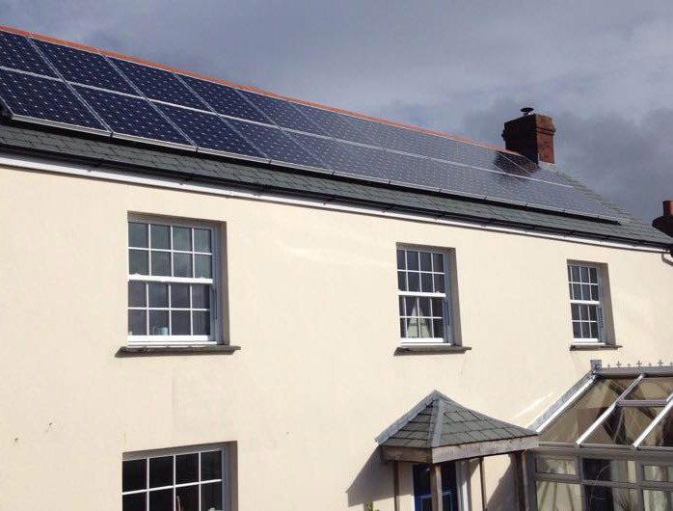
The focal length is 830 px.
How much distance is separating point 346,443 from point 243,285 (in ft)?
8.81

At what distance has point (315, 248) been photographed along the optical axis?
462 inches

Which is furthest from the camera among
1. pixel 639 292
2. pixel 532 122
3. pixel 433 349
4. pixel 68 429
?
pixel 532 122

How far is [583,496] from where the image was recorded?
43.1 ft

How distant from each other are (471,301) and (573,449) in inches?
113

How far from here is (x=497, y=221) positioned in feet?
47.1

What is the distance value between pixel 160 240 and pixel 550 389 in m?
8.00

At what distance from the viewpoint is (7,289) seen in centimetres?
875

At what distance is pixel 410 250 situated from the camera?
13258mm

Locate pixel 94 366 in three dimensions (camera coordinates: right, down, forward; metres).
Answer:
(-2.71, 1.24, 9.27)

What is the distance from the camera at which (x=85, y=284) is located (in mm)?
9359

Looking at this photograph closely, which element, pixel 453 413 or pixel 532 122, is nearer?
pixel 453 413

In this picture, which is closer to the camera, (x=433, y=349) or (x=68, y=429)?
(x=68, y=429)

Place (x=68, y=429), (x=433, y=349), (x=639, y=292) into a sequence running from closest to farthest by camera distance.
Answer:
(x=68, y=429) < (x=433, y=349) < (x=639, y=292)

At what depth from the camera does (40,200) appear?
913 cm

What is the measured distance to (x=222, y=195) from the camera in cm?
1078

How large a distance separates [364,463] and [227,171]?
14.7 feet

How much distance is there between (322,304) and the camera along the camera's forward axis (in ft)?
38.3

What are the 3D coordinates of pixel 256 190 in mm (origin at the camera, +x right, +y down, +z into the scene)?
(-1070, -876, 11164)

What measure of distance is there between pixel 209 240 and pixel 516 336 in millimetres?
6276

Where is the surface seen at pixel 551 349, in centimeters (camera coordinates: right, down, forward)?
(393, 171, 1512)

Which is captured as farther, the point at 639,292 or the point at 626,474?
the point at 639,292

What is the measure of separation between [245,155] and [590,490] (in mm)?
7501
